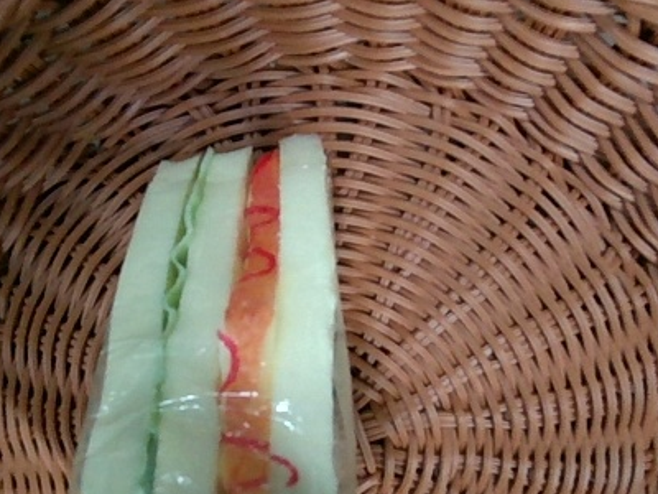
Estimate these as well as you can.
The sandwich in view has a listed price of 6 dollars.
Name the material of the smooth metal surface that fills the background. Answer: It's not smooth metal; it's woven wicker.
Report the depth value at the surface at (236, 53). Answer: Roughly 181 mm from the viewpoint.
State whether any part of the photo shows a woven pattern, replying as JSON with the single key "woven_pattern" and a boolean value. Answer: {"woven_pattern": true}
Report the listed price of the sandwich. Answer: The sandwich's listed price is 6 dollars.
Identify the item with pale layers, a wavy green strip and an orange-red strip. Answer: A sandwich, possibly a toy one.
